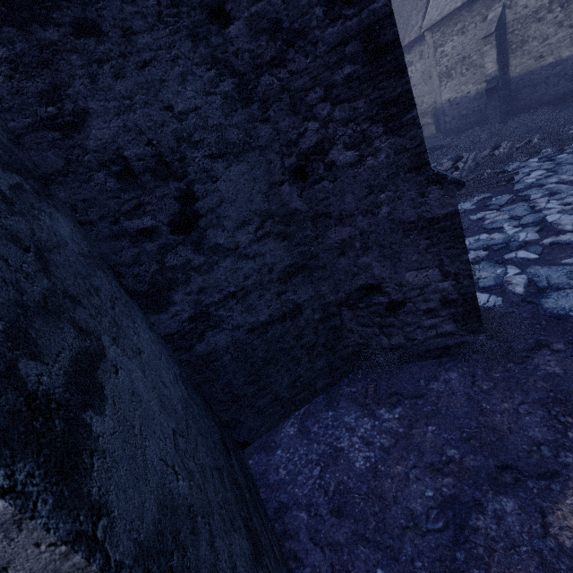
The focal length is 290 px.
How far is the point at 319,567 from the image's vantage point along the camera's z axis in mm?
2414

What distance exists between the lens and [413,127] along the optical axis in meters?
2.71

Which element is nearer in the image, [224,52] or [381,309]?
[224,52]

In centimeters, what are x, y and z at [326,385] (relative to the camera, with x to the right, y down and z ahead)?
(57, 141, 409)

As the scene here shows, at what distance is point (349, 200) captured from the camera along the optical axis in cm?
312

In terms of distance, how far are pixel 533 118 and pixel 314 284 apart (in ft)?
60.0

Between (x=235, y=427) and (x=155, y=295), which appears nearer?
(x=155, y=295)

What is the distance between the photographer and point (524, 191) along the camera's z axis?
7555 millimetres

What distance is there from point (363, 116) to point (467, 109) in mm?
22284

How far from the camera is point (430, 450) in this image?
2.88 meters

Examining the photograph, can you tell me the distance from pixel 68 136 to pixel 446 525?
14.7 feet

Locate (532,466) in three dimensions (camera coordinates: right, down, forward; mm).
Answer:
(2101, 1542, 2449)

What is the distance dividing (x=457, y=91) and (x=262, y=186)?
75.6 ft

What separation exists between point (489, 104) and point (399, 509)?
22.1 meters

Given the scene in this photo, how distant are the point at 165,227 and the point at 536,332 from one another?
4.23m

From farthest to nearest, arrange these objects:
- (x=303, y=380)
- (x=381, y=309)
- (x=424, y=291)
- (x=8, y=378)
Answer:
1. (x=303, y=380)
2. (x=381, y=309)
3. (x=424, y=291)
4. (x=8, y=378)

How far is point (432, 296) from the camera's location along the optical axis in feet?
11.3

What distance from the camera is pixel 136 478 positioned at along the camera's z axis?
112 cm

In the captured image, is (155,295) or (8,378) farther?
(155,295)

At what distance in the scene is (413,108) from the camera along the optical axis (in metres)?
2.64

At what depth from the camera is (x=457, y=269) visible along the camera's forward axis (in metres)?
3.23

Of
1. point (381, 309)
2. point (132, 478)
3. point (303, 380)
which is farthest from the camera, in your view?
point (303, 380)

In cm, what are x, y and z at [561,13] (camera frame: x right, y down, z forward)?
(1311, -1298, 1364)
